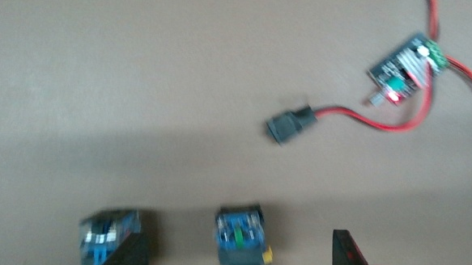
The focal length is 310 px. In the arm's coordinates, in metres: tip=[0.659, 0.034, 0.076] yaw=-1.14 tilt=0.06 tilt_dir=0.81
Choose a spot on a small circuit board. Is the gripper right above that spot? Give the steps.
Small circuit board: at (400, 73)
Spot straight below the gripper: (251, 193)
Error right in the image ≈ 0.116 m
Error up in the image ≈ 0.093 m
Image right, in the arm's axes = (cos(yaw), sin(yaw)) = (cos(-1.14), sin(-1.14)) = (0.418, -0.909)
Image up, in the arm's axes = (-sin(yaw), cos(yaw)) = (0.909, 0.418)
Move = error right · image right + error up · image up = 0.116 · (0.418, -0.909) + 0.093 · (0.909, 0.418) = (0.133, -0.067) m
Target = tip + move = (0.659, 0.034) + (0.133, -0.067) = (0.792, -0.033) m
Length of the move = √(0.133² + (-0.067)²) = 0.149 m
Lined up (within 0.02 m)? 0.149 ≥ 0.02, so no
